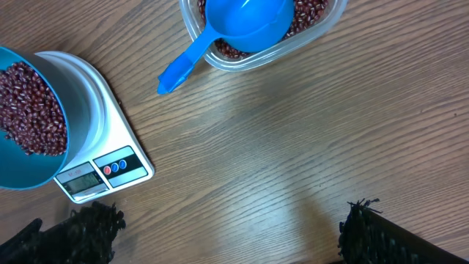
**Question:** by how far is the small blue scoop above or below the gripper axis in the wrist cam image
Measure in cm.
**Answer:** up by 7.1

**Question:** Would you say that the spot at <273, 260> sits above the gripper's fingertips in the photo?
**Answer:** no

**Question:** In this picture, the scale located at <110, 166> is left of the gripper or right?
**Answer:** left

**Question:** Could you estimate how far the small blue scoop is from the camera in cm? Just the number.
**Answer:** 23.4

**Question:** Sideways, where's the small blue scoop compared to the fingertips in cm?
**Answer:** right by 1.6

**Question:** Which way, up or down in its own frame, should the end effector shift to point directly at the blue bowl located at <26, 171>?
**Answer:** down

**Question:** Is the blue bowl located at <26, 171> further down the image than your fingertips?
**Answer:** no

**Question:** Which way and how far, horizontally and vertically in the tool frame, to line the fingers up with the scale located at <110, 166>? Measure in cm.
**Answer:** left by 18.5, down by 12.5

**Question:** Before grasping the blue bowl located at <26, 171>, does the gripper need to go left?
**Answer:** yes

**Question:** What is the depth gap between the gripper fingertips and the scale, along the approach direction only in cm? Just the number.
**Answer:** 22.8

